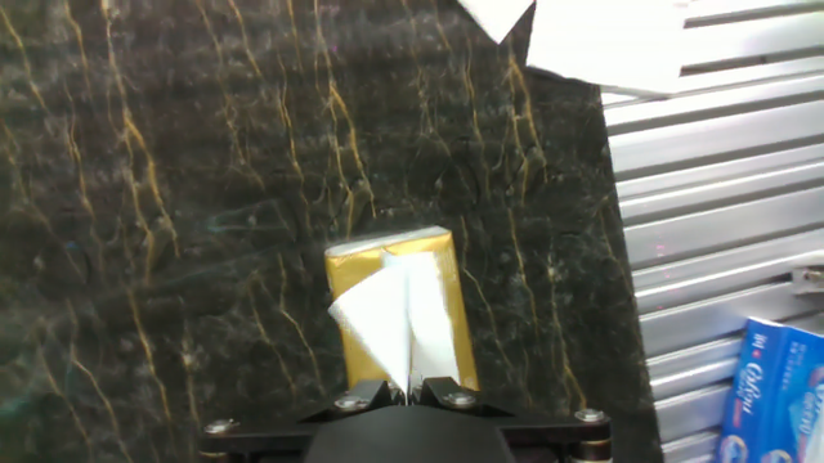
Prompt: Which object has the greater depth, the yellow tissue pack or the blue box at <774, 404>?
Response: the blue box

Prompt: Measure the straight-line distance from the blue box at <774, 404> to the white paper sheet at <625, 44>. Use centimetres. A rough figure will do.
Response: 33 cm

